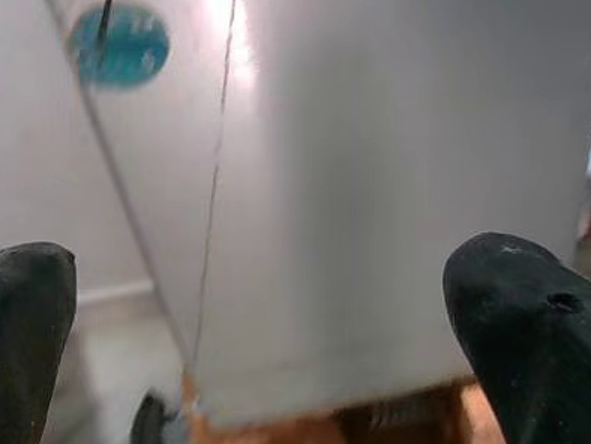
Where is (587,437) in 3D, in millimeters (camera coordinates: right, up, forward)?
(32, -24, 71)

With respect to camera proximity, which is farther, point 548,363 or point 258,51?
point 258,51

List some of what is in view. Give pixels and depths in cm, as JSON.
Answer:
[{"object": "blue round tag", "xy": [117, 44], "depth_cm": 46.3}]

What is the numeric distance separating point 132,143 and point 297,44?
15.9 cm

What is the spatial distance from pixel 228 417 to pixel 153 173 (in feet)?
1.17

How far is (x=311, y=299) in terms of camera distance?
645 mm

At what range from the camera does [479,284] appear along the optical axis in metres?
0.09

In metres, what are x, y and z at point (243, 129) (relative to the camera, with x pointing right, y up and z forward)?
(-0.045, 0.078, 0.523)

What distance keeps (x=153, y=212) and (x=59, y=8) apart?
0.631 ft

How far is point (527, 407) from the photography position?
82 mm

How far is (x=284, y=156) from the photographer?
545 mm

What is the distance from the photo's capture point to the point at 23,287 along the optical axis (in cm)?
7.5

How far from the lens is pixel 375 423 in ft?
3.11

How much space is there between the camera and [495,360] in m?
0.09

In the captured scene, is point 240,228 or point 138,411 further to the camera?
point 138,411

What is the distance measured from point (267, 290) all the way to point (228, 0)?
290 mm

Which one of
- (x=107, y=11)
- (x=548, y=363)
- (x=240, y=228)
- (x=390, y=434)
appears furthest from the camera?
(x=390, y=434)

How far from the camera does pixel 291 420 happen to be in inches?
33.13
